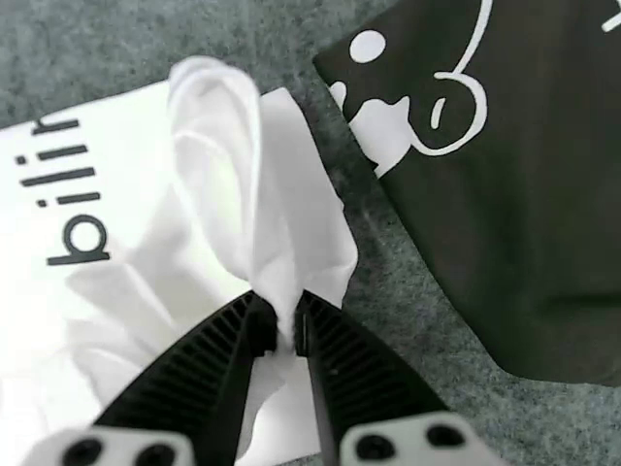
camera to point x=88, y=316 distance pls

15.1 centimetres

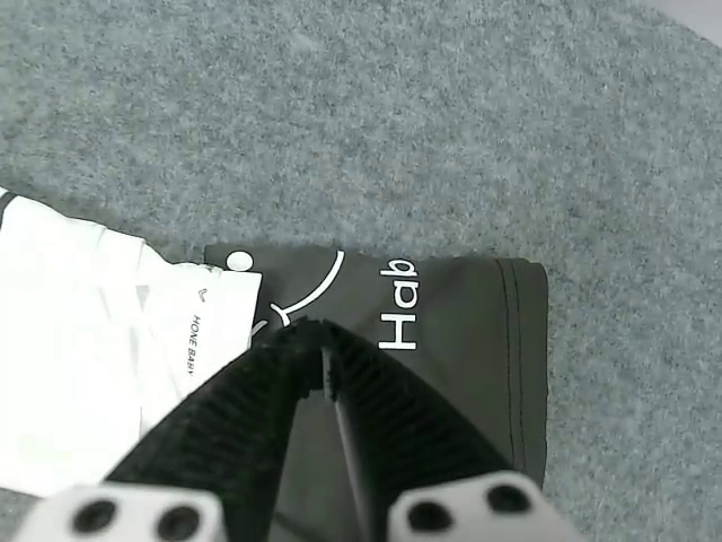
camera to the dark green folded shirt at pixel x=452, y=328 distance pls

25.3 centimetres

